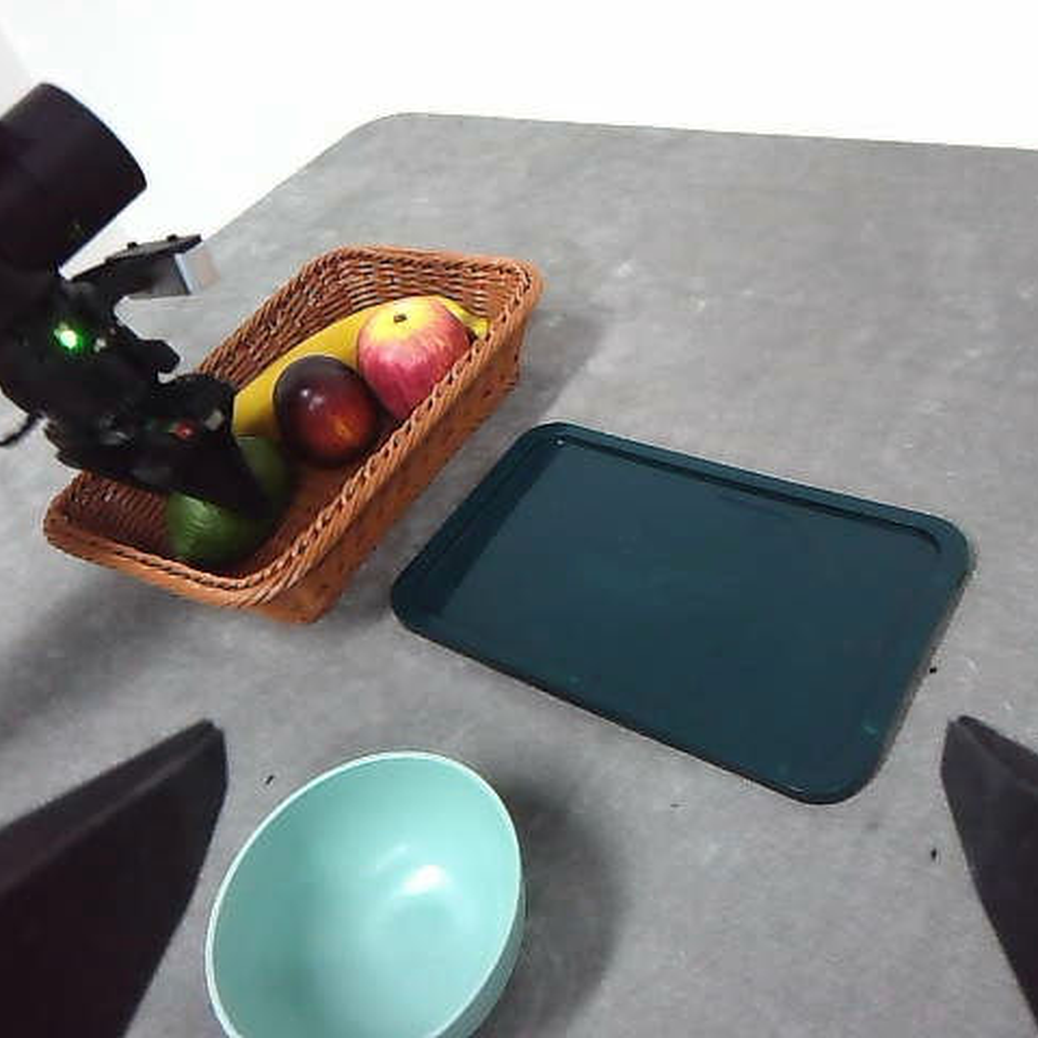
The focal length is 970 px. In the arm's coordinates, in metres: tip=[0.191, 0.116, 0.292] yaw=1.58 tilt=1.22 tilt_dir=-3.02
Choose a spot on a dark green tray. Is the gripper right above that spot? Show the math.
Dark green tray: at (747, 617)
Where the gripper would land: below the picture
Gap right in the picture ≈ 0.009 m
Gap up in the picture ≈ 0.247 m
Picture right, in the arm's axes = (cos(yaw), sin(yaw)) = (cos(1.58), sin(1.58)) = (-0.009, 1.000)
Picture up, in the arm's axes = (-sin(yaw), cos(yaw)) = (-1.000, -0.009)
Move = gap right × picture right + gap up × picture up = 0.009 × (-0.009, 1.000) + 0.247 × (-1.000, -0.009) = (-0.247, 0.007) m
Target = tip + move = (0.191, 0.116) + (-0.247, 0.007) = (-0.056, 0.123) m
Length of the move = √((-0.247)² + 0.007²) = 0.247 m
Lined up (within 0.02 m)? 0.247 ≥ 0.02, so no
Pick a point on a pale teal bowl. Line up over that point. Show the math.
Pale teal bowl: at (366, 917)
Where the gripper would land: below the picture
Gap right in the picture ≈ -0.163 m
Gap up in the picture ≈ 0.115 m
Picture right, in the arm's axes = (cos(yaw), sin(yaw)) = (cos(1.58), sin(1.58)) = (-0.009, 1.000)
Picture up, in the arm's axes = (-sin(yaw), cos(yaw)) = (-1.000, -0.009)
Move = gap right × picture right + gap up × picture up = -0.163 × (-0.009, 1.000) + 0.115 × (-1.000, -0.009) = (-0.114, -0.164) m
Target = tip + move = (0.191, 0.116) + (-0.114, -0.164) = (0.077, -0.048) m
Length of the move = √((-0.114)² + (-0.164)²) = 0.200 m
Already lined up (within 0.02 m)? 0.200 ≥ 0.02, so no
